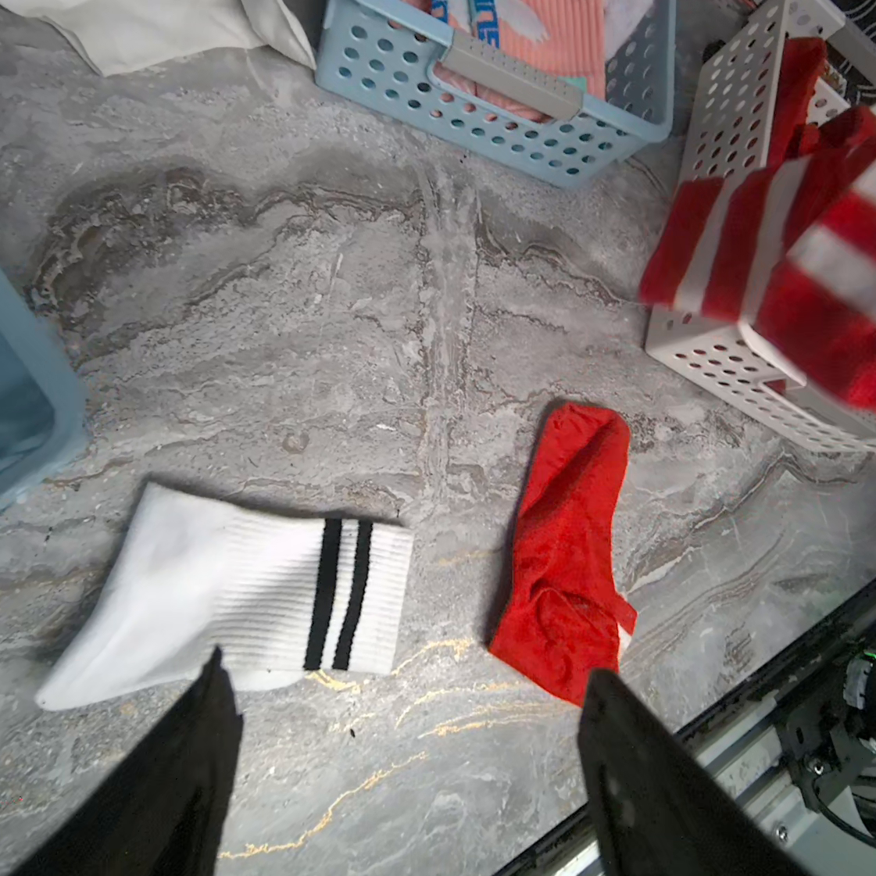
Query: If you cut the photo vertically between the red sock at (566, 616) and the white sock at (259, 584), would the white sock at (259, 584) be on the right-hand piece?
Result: No.
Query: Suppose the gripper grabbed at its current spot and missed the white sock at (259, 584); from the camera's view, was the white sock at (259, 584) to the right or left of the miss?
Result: Left.
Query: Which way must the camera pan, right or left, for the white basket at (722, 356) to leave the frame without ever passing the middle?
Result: Left.
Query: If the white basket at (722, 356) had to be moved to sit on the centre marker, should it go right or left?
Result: Left.
